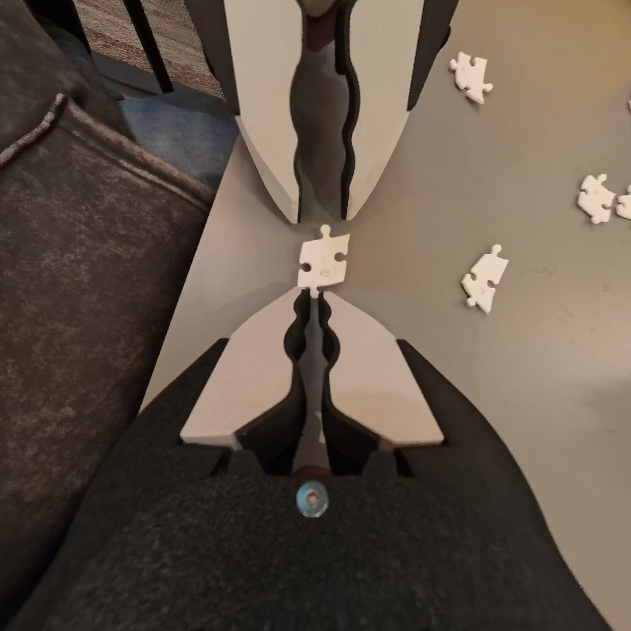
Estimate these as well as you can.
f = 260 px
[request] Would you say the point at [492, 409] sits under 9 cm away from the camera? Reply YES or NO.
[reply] NO
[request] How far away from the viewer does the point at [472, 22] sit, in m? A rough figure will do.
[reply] 0.20
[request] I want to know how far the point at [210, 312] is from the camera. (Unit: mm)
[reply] 142
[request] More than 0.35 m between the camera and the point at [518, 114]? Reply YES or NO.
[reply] NO
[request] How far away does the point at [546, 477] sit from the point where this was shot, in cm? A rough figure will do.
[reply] 17
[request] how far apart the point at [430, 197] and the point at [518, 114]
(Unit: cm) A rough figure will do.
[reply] 11
